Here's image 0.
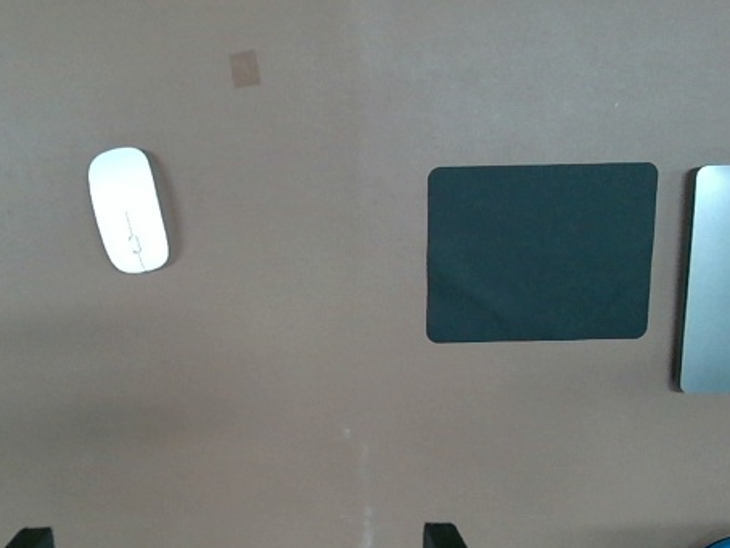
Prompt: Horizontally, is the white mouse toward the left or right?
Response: left

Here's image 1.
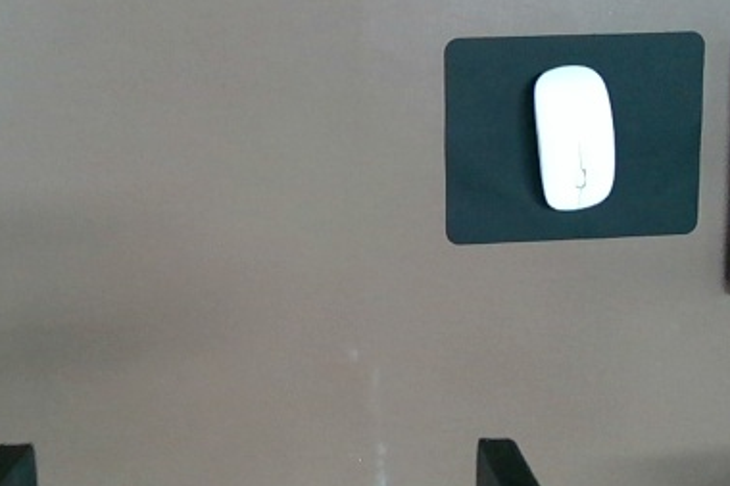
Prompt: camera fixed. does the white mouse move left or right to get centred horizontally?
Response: left

